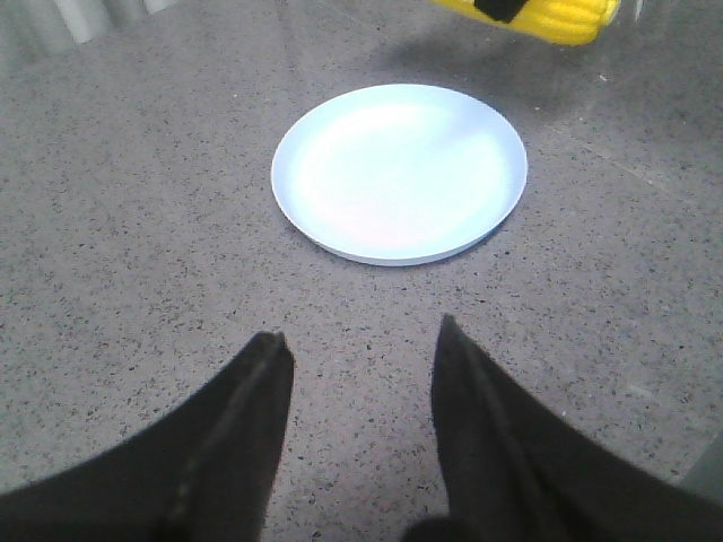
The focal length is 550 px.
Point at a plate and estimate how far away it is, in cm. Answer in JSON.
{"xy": [392, 174], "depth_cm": 41.6}
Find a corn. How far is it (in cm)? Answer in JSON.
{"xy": [558, 22], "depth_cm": 34.9}
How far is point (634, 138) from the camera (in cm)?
42.1
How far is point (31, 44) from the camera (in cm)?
58.6
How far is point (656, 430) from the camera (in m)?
0.28
